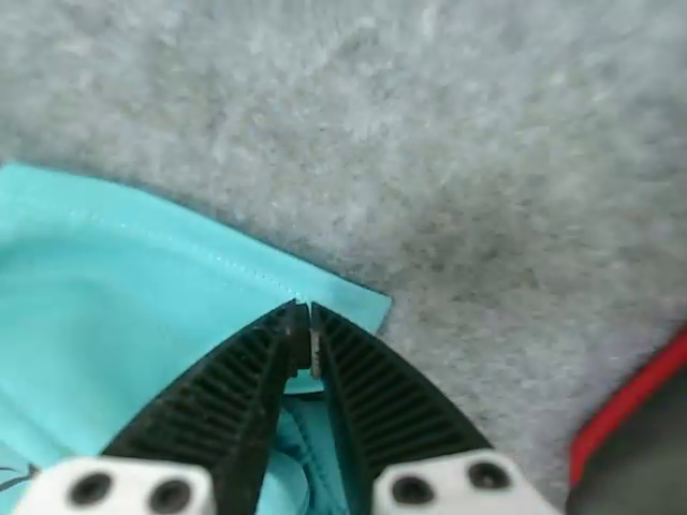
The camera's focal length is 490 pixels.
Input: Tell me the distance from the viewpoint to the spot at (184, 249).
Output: About 128 millimetres.
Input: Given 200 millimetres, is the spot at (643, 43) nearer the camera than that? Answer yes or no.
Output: Yes.
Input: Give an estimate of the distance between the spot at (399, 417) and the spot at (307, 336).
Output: About 38 millimetres.
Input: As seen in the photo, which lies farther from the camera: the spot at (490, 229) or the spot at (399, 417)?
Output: The spot at (490, 229).
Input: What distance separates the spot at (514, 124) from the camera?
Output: About 112 millimetres.
